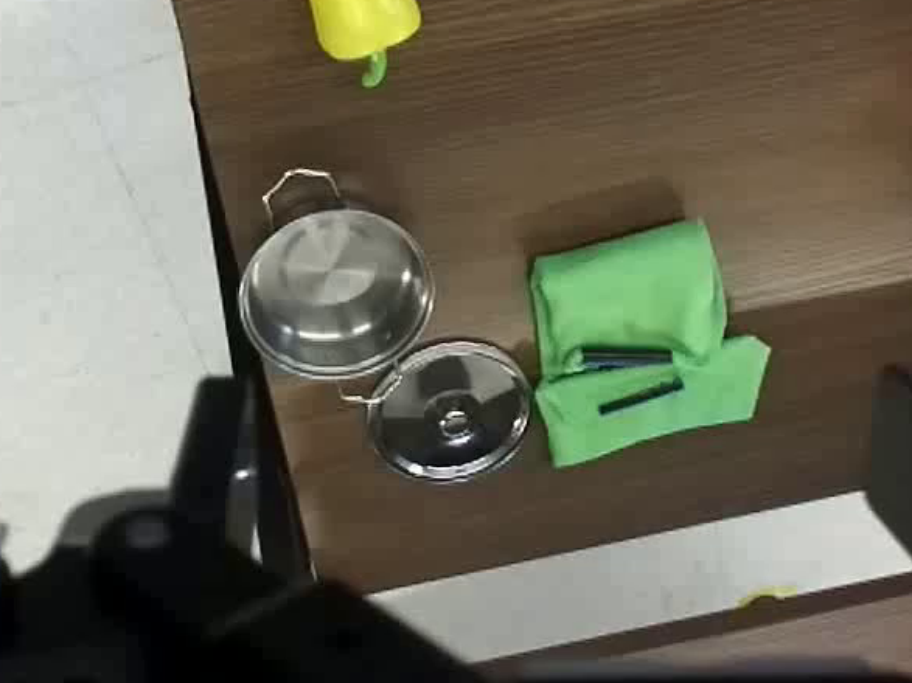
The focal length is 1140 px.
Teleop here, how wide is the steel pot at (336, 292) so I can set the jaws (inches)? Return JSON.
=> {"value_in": 3.9}
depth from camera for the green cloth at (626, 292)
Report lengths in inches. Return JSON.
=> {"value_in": 24.6}
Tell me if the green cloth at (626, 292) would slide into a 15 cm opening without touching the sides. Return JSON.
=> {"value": true}
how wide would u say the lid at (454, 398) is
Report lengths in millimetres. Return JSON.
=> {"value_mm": 97}
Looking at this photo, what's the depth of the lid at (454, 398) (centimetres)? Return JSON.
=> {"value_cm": 66.9}
